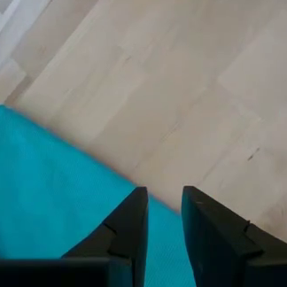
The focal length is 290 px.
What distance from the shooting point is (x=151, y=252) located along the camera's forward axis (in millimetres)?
220

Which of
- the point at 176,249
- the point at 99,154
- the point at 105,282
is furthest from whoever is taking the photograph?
the point at 99,154

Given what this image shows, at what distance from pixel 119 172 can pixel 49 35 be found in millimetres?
161

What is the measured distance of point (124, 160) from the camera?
24.4 cm

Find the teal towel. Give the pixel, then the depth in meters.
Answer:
(39, 206), 0.258 meters

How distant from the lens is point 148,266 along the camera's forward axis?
0.720 ft

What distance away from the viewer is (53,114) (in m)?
0.275

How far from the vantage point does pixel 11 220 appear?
26.6 centimetres

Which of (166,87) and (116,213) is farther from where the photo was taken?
(166,87)

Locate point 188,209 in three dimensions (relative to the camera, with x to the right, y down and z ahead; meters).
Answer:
(0.013, 0.019, 0.084)

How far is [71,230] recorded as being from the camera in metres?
0.245

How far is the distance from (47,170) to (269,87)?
198 mm

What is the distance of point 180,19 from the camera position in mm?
244

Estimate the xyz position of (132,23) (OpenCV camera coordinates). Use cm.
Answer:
(-1.0, -10.8, 25.9)

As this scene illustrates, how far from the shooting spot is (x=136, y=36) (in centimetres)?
25.6

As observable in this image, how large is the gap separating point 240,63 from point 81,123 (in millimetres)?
145

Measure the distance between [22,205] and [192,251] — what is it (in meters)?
0.228

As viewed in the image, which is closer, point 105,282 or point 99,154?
point 105,282
